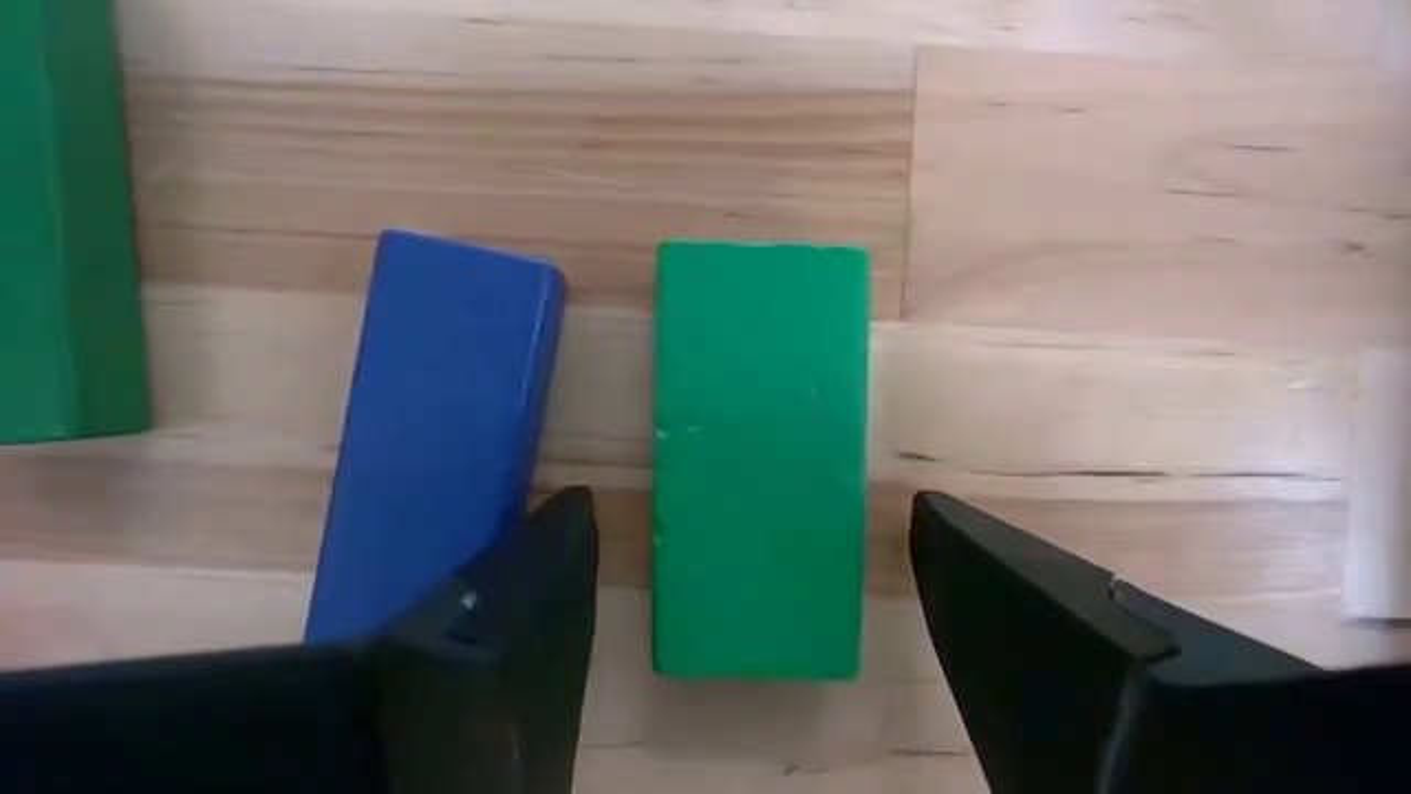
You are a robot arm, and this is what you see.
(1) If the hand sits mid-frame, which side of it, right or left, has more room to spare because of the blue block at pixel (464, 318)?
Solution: Right
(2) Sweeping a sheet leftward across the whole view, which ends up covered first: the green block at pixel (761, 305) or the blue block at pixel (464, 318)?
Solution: The green block
